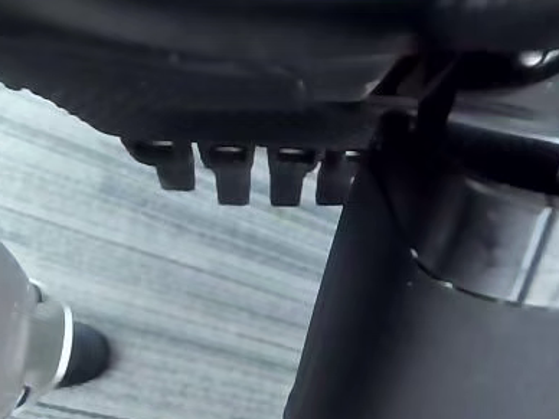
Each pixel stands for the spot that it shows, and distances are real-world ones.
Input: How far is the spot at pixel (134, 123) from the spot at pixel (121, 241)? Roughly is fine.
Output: 49 cm
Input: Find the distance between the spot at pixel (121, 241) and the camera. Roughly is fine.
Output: 54 cm
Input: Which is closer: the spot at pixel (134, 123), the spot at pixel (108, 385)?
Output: The spot at pixel (134, 123)
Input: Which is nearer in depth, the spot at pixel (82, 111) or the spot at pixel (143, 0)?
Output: The spot at pixel (143, 0)
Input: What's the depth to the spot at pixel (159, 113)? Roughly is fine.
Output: 8 cm
